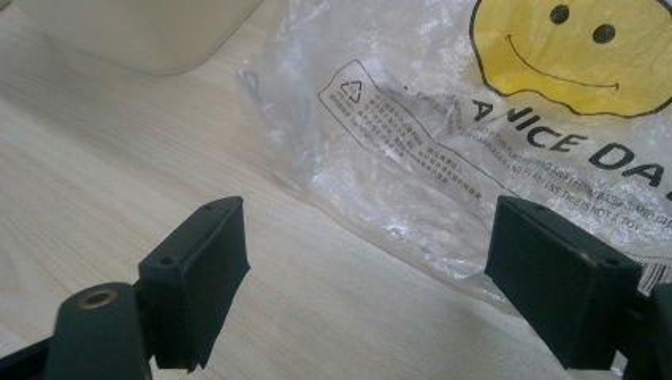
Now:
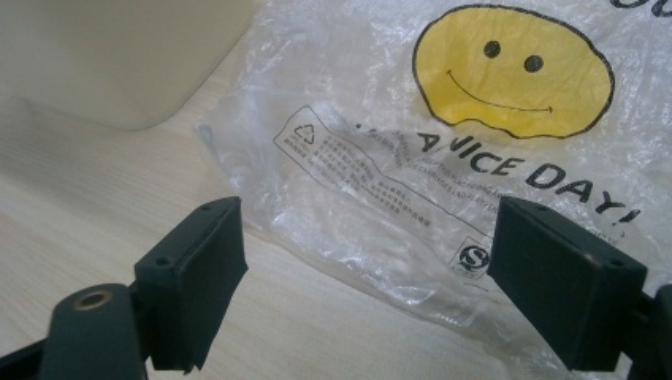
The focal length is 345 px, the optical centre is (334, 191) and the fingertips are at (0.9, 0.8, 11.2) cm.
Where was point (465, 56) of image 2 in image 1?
[528, 20]
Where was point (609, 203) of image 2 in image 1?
out of view
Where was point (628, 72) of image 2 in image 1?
out of view
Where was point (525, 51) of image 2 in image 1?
[597, 19]
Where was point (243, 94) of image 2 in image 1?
[290, 40]
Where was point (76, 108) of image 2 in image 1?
[103, 48]
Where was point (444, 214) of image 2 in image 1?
[498, 187]
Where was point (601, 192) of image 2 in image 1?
[670, 177]
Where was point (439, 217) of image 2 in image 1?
[491, 191]
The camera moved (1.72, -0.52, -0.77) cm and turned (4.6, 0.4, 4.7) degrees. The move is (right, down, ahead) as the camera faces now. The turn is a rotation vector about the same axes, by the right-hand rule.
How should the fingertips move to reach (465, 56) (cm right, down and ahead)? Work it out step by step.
Same point in image 1: (528, 20)
Lens distortion: small
With the camera's turn undone = (528, 20) rotated by (-4.6, -0.4, -4.7) degrees = (505, 39)
Disparity in x = 505 - 465 = 40 px
Pixels from centre = 505 - 334 = 171 px
Depth = (focal length × move right - pixels from centre × move ahead) / disparity = (345 × 1.72 - 171 × (-0.77)) / 40 = (593.4 - (-131.67)) / 40 = 725.07 / 40 = 18.1 cm
Right of the camera = (x - centre x) × depth / focal length = (465 - 334) × 18.1 / 345 = 6.9 cm
Down from the camera = (y - centre y) × depth / focal length = (56 - 191) × 18.1 / 345 = -7.1 cm
From the fingertips = (right, down, depth) - fingertips = (6.9, -7.1, 18.1) - (0.9, 0.8, 11.2) = (6.0, -7.9, 6.9) cm
Between the fingers? no
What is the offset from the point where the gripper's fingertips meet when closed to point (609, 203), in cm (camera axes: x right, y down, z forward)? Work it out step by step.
Same point in image 1: out of view, so can't triangulate
Depth ≈ 12.8 cm
Right of the camera = (x - centre x) × depth / focal length = (609 - 334) × 12.8 / 345 = 10.2 cm
Down from the camera = (y - centre y) × depth / focal length = (203 - 191) × 12.8 / 345 = 0.4 cm
From the fingertips = (right, down, depth) - fingertips = (10.2, 0.4, 12.8) - (0.9, 0.8, 11.2) = (9.3, -0.4, 1.6) cm
Between the fingers? no
